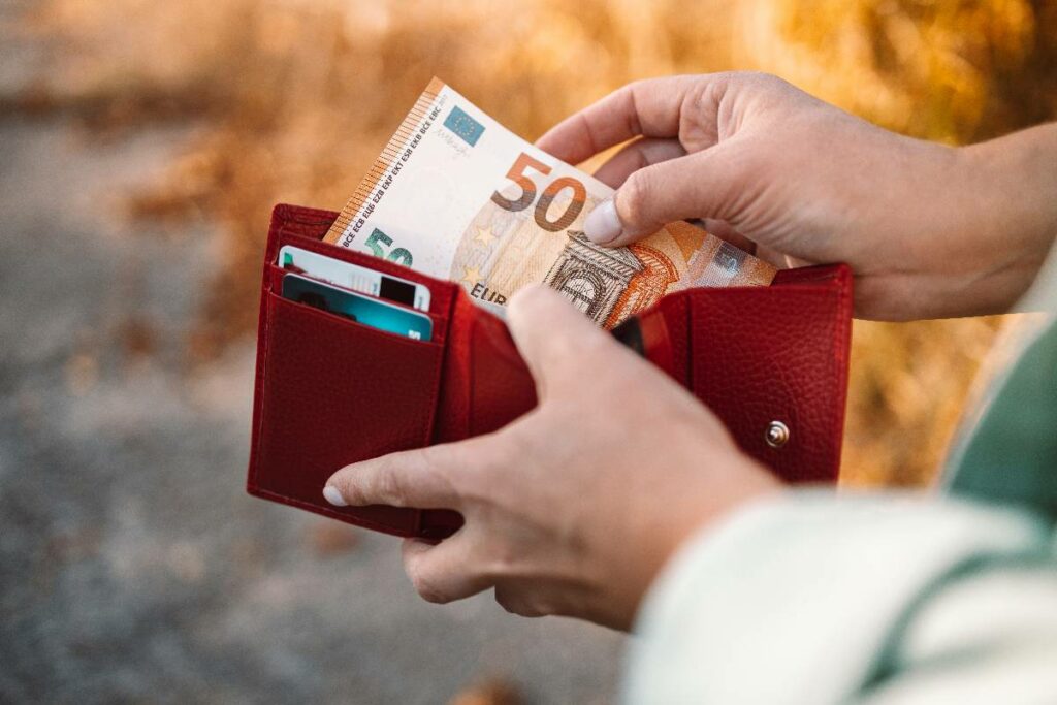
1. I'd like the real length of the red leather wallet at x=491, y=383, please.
7.6 in
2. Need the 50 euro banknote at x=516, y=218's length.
6.1 in
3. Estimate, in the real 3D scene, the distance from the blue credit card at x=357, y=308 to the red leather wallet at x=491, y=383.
2.0 in
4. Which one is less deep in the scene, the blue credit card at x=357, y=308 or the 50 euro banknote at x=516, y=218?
the blue credit card
